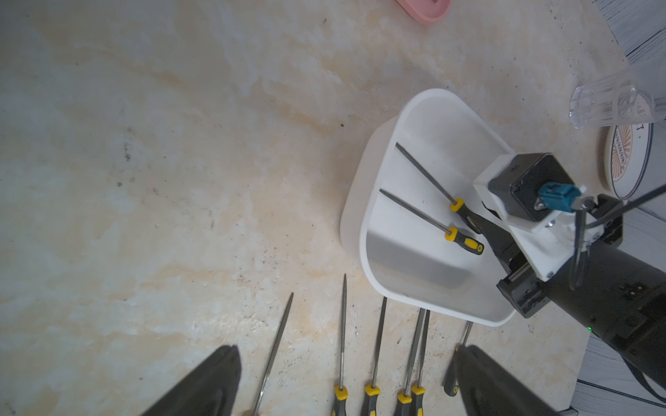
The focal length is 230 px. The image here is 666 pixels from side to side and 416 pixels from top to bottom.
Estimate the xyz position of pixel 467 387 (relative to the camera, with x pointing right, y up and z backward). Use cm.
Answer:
(4.4, -5.5, -8.0)

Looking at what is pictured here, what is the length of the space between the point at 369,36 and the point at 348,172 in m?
0.121

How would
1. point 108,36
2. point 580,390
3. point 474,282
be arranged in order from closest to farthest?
point 108,36
point 474,282
point 580,390

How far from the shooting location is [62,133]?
0.465ft

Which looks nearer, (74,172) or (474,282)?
(74,172)

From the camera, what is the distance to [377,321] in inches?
10.51

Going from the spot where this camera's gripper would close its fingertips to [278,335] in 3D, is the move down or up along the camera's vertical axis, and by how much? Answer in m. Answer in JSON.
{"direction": "down", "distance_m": 0.052}

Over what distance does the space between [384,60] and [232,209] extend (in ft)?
0.642

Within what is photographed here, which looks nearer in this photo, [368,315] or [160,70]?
[160,70]

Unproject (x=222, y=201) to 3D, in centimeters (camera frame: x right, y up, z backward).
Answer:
(-9.2, 1.1, -18.4)

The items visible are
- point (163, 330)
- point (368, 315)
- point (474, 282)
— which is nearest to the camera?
point (163, 330)

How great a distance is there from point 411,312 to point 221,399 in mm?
248

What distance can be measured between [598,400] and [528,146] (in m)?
0.637

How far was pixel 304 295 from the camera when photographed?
223 millimetres

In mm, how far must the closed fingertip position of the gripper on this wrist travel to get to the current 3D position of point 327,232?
136

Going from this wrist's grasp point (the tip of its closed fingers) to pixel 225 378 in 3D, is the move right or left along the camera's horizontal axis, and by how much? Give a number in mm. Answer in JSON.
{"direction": "left", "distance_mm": 41}

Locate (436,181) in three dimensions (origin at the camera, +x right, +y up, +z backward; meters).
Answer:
(0.114, 0.040, -0.271)

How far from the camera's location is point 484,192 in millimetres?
162

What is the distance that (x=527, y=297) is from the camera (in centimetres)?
19.4

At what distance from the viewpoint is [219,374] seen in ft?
0.265

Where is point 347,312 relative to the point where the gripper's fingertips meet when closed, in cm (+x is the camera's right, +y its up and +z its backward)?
(0.9, -4.5, -15.3)

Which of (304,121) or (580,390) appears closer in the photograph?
(304,121)

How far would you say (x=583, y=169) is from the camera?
438 mm

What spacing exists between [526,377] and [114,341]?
0.617m

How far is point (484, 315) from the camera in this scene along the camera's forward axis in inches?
10.34

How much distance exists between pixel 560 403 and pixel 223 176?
81.5cm

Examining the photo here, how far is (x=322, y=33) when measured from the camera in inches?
7.89
